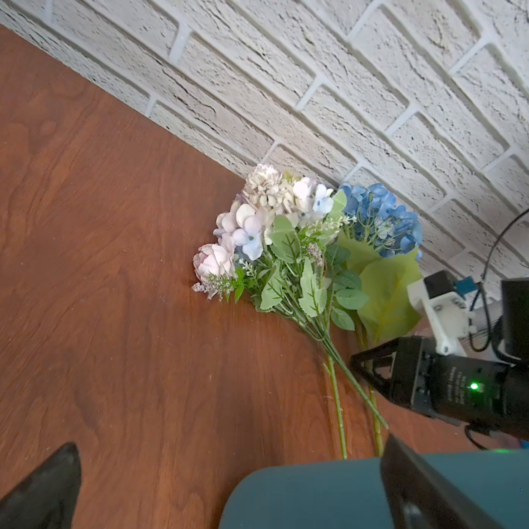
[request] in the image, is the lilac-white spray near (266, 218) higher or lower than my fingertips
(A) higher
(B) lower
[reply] (A)
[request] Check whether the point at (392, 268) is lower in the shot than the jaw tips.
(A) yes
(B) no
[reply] (B)
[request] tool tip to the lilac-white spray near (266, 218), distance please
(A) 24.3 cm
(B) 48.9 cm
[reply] (A)
